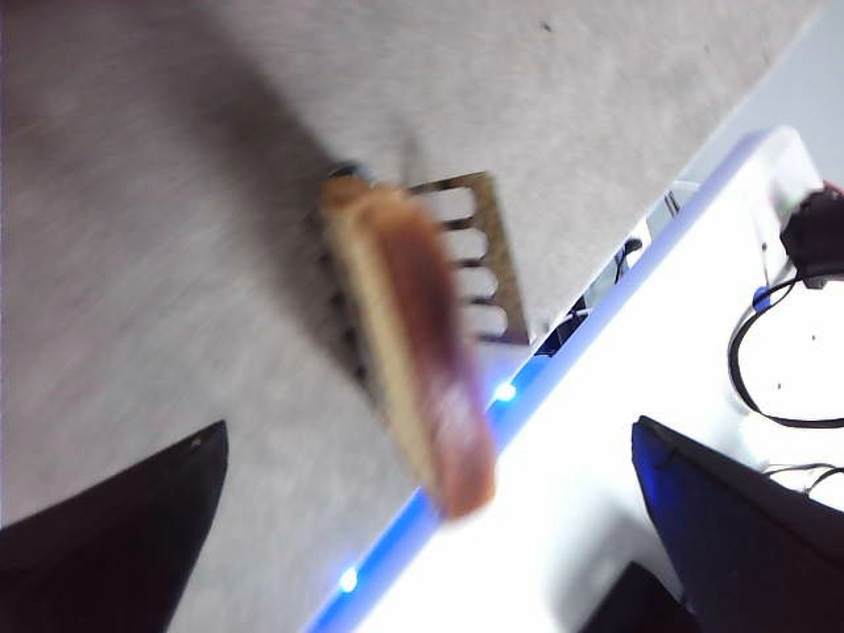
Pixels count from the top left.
Input: how far do I still have to push forward to be even with the bread at 409,356
Output: roughly 2.5 in
Input: How big is the sideways gap from the hand to the bread at 409,356, and which way?
Output: left by 0.3 in
